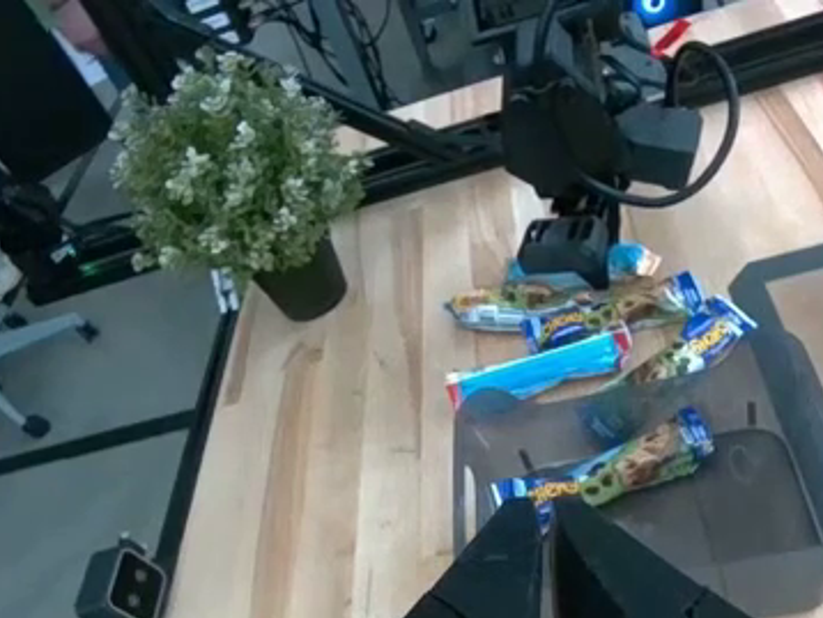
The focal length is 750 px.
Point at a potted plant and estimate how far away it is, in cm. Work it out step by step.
Position in the image: (231, 171)
Endpoints: (113, 137), (343, 212)
Size in the image = √((343 - 113)² + (212 - 137)²) = 242 px
Real size ≈ 18.1 cm
Depth = focal length × real size / size in the image = 750 × 18.1 / 242 = 56.1 cm
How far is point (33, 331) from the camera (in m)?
2.258
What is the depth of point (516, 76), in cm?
39.4
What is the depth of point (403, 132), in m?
0.725
